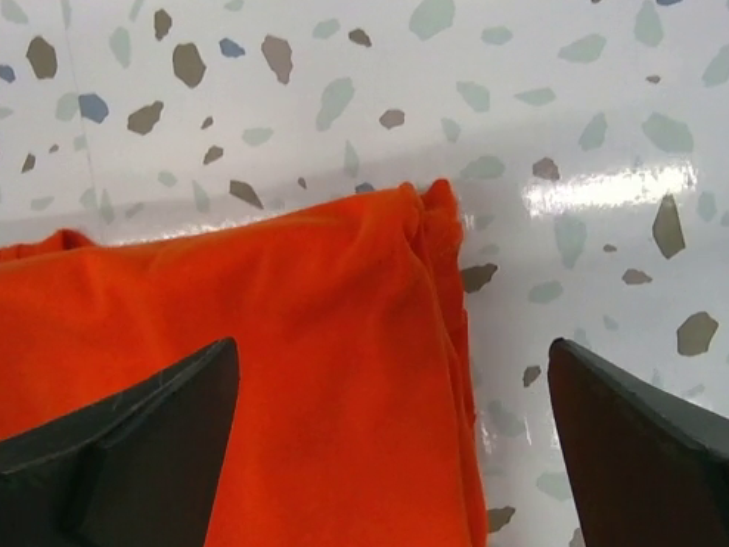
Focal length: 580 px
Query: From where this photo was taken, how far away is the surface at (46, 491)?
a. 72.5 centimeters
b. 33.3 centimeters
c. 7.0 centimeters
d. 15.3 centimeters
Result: c
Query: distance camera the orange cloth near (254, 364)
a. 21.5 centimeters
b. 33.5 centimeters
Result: a
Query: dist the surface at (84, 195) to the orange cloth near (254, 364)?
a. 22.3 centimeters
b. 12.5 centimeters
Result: b
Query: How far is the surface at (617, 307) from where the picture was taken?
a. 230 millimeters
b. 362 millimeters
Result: a
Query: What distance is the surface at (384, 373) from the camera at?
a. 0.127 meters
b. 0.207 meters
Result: b
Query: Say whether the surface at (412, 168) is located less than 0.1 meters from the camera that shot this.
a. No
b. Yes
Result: a
